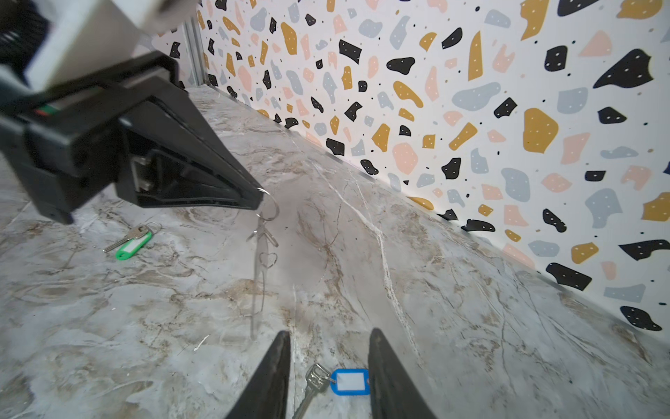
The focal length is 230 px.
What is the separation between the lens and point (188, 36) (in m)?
0.69

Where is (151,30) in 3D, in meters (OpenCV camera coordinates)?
(-0.075, -0.069, 0.098)

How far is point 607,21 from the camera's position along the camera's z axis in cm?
26.8

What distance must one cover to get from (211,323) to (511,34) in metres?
0.52

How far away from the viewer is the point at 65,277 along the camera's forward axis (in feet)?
0.93

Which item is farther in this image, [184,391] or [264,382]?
[184,391]

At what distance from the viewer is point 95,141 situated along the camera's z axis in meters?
0.11

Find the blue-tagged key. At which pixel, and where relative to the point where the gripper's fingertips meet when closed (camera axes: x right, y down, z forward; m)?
(346, 381), offset (0.019, 0.125, 0.157)

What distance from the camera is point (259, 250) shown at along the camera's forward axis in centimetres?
34.9

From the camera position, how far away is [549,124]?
0.34 metres

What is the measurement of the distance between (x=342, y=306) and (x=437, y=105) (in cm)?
35.2

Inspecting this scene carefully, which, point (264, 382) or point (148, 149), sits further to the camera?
point (148, 149)

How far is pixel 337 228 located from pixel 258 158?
238mm

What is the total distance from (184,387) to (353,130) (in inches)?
19.37

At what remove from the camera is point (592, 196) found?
0.34 metres

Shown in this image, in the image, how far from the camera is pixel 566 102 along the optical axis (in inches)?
12.41

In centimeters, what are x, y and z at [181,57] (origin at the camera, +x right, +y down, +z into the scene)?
(-44.6, -42.1, 70.5)

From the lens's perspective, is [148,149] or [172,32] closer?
[148,149]
